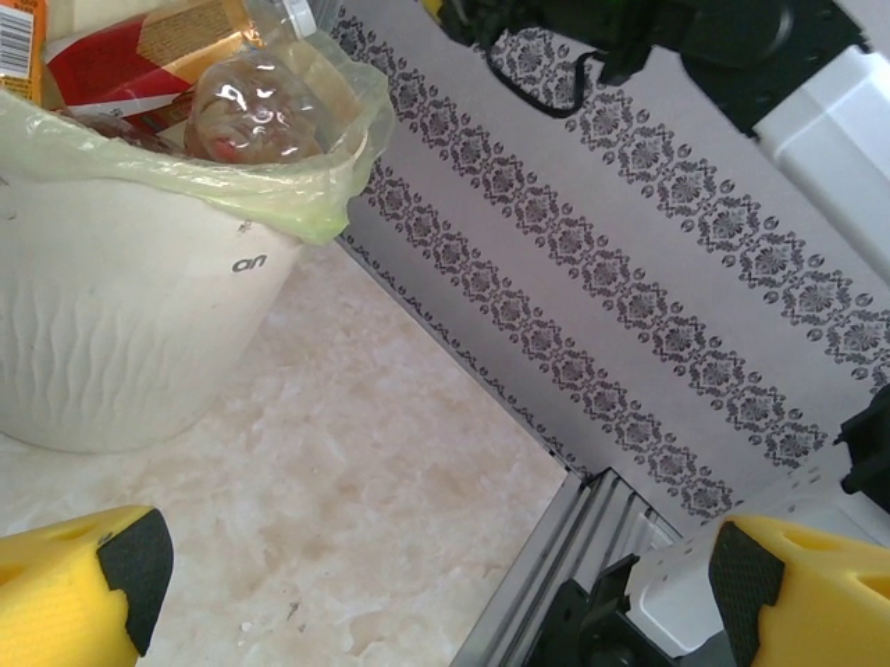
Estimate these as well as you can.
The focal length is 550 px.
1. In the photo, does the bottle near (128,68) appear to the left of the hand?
Yes
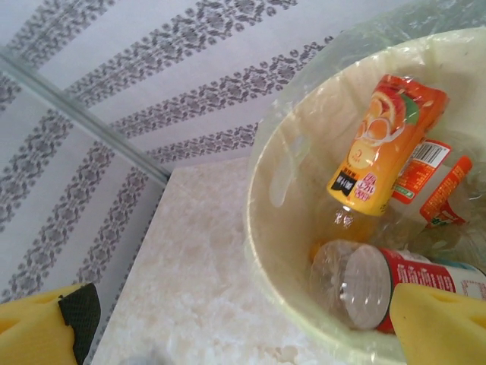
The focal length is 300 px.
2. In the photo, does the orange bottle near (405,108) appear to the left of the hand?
No
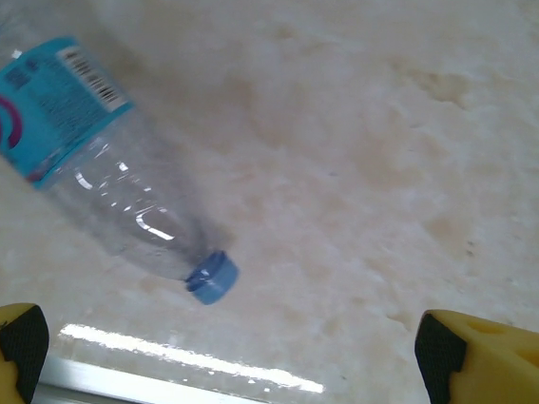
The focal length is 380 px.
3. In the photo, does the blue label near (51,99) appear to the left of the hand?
Yes
